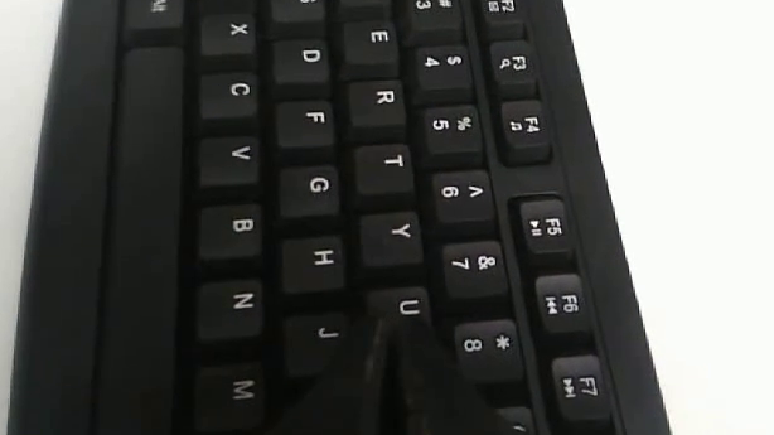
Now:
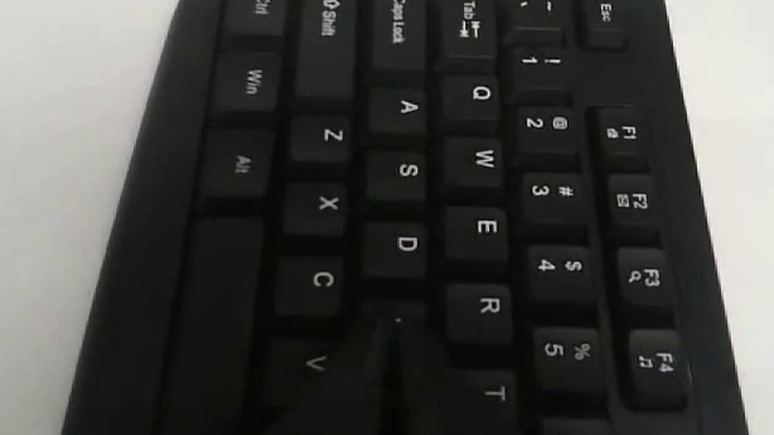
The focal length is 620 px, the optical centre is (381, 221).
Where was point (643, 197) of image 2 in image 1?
[511, 2]
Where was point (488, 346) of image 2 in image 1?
[386, 128]
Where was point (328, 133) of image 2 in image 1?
out of view
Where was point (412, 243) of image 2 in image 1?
[316, 55]
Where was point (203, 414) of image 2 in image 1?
[146, 199]
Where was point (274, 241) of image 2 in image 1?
[194, 64]
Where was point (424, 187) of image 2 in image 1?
[323, 10]
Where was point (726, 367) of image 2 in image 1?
[584, 127]
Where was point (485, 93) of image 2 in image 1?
out of view
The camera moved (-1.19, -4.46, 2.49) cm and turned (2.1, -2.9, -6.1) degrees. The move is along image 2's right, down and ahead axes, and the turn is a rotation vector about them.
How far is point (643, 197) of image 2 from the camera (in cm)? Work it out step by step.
In image 1: (511, 2)
Lens distortion: small
Without the rotation = (511, 2) rotated by (-2.1, 2.9, 6.1) degrees = (564, 41)
Disparity in y = 41 - 197 = -156 px
Pixels from centre = 41 - 221 = -180 px
Depth = (focal length * move down - pixels from centre * move ahead) / disparity = (620 * (-4.46) - (-180) * 2.49) / (-156) = (-2765.2 - (-448.2)) / (-156) = -2317 / (-156) = 14.9 cm
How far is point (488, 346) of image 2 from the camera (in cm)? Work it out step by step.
In image 1: (386, 128)
Lens distortion: small
Without the rotation = (386, 128) rotated by (-2.1, 2.9, 6.1) degrees = (426, 154)
Disparity in y = 154 - 346 = -192 px
Pixels from centre = 154 - 221 = -67 px
Depth = (focal length * move down - pixels from centre * move ahead) / disparity = (620 * (-4.46) - (-67) * 2.49) / (-192) = (-2765.2 - (-166.83)) / (-192) = -2598.37 / (-192) = 13.5 cm
